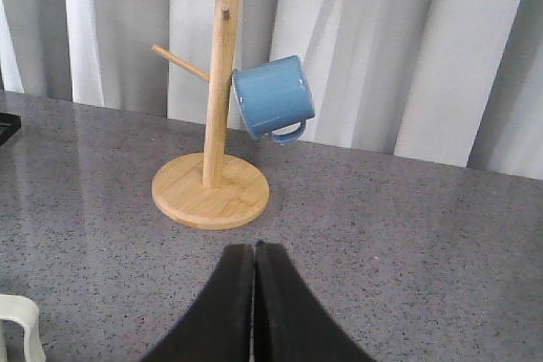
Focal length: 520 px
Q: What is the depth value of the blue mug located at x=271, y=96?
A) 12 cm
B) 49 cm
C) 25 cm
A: B
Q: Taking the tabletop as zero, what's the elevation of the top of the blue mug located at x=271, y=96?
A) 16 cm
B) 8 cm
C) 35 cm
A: A
